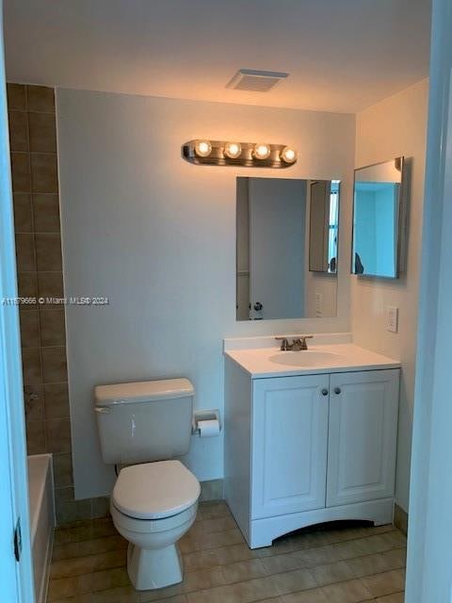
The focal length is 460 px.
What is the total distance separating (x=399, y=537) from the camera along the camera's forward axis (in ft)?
7.88

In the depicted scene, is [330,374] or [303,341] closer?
[330,374]

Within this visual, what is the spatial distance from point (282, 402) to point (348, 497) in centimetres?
67

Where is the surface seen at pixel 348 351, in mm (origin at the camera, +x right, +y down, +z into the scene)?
(726, 298, 2691)

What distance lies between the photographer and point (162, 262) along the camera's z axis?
99.2 inches

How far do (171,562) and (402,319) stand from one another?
5.33 feet

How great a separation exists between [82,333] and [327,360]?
1.37m

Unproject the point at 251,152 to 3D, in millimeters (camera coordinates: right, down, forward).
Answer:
(146, -842, 2570)

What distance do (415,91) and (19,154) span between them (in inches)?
77.2

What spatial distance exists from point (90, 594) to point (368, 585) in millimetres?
1238

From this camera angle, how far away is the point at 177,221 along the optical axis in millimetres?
2516

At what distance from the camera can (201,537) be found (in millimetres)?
2395

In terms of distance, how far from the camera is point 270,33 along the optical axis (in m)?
1.68

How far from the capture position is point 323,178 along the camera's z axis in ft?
8.98

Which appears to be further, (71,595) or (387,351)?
(387,351)

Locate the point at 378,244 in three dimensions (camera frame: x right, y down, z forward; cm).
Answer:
(84, -31, 251)

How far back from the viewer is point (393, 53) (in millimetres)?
1852

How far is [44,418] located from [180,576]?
41.0 inches

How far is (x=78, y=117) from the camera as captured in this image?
7.57ft

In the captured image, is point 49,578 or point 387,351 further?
point 387,351

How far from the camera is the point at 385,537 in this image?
2.40 metres
